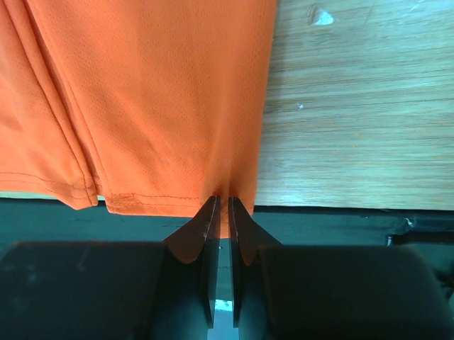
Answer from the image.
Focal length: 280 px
**Question:** left or right of the gripper, the orange cloth seen at [133, 99]?
**Answer:** left

